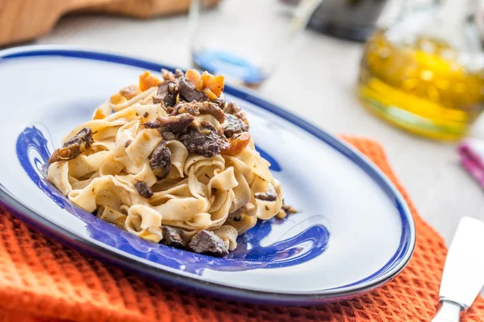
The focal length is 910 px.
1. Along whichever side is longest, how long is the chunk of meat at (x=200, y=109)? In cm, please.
roughly 2.8 centimeters
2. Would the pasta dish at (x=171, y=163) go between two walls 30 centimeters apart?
yes
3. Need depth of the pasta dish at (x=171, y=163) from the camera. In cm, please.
roughly 51.8 centimeters
